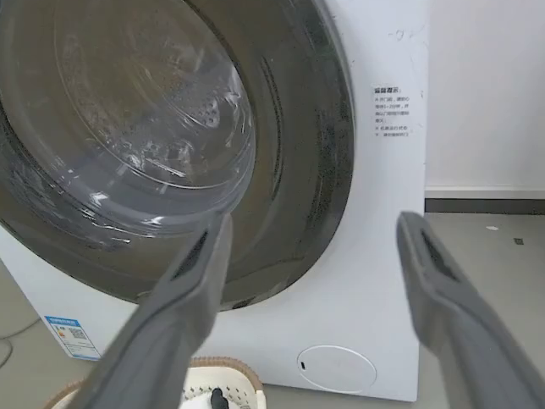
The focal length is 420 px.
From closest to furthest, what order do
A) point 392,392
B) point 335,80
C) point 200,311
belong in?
point 200,311 < point 335,80 < point 392,392

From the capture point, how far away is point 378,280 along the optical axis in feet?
1.541

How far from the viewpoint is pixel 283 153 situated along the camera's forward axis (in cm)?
37.3

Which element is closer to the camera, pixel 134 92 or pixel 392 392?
pixel 134 92

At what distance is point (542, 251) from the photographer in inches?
32.03

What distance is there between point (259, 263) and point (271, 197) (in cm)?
8.4

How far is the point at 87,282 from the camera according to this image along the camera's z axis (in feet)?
1.847

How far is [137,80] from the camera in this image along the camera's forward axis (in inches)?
18.30

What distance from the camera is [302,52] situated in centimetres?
31.2

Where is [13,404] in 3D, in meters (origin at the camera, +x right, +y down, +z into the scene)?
(-0.458, 0.353, 0.760)

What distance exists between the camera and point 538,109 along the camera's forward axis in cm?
77.4

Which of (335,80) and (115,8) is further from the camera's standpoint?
(115,8)

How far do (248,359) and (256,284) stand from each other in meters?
0.217

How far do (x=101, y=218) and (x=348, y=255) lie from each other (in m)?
0.313

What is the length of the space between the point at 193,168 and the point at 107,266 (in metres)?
0.170

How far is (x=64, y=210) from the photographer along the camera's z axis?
1.762 feet

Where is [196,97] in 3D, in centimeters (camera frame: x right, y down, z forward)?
(-8.0, -11.4, 45.1)

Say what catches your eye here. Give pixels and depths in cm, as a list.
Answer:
- door [106,112]: 50.5 cm
